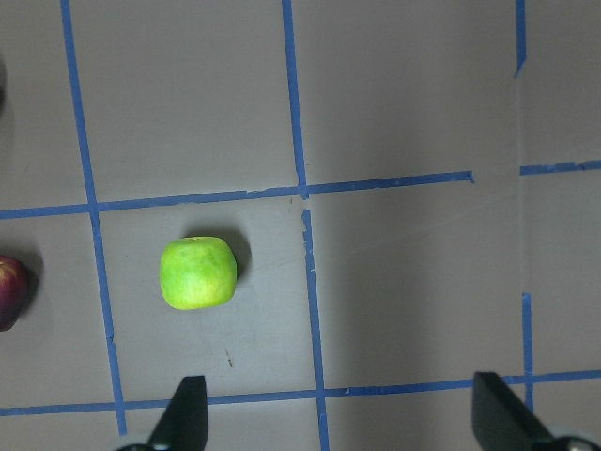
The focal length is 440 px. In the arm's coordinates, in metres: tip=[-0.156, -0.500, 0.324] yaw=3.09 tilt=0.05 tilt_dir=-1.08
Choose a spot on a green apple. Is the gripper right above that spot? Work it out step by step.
Green apple: at (197, 274)
Going straight down, the gripper lands at: (323, 257)
Error right in the picture ≈ -0.123 m
Error up in the picture ≈ -0.005 m
Picture right, in the arm's axes = (cos(yaw), sin(yaw)) = (cos(3.09), sin(3.09)) = (-0.999, 0.052)
Picture up, in the arm's axes = (-sin(yaw), cos(yaw)) = (-0.052, -0.999)
Move = error right × picture right + error up × picture up = -0.123 × (-0.999, 0.052) + (-0.005) × (-0.052, -0.999) = (0.123, -0.001) m
Goal = tip + move = (-0.156, -0.500) + (0.123, -0.001) = (-0.033, -0.501) m
Length of the move = √(0.123² + (-0.001)²) = 0.123 m
Lined up (within 0.02 m)? 0.123 ≥ 0.02, so no
